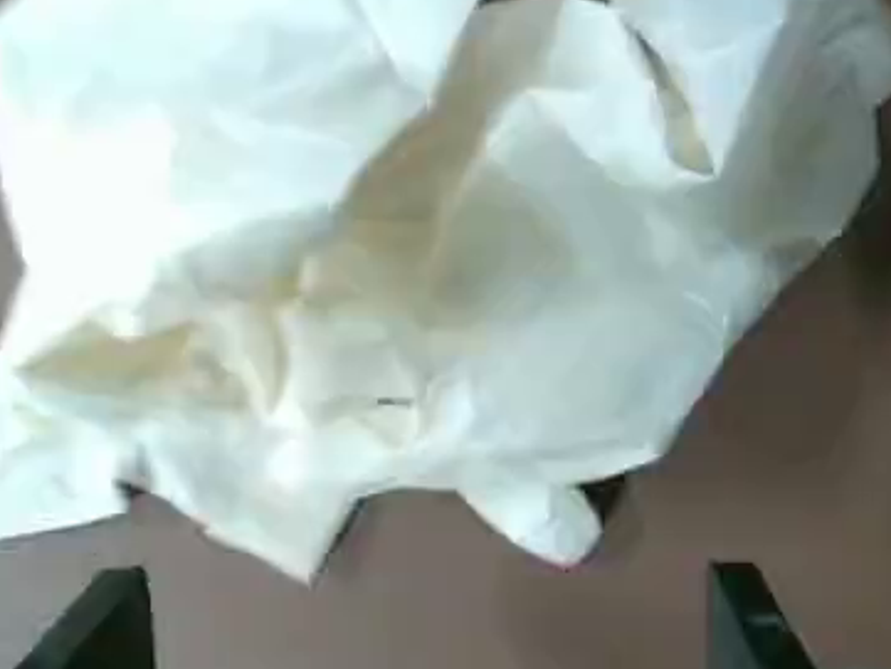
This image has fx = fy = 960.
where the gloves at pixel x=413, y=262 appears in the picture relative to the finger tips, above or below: Above.
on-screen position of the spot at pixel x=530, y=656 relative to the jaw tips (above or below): Below.
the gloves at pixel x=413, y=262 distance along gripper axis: 0.027 meters.
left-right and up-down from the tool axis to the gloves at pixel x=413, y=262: Left: 0.006 meters, up: 0.048 meters.
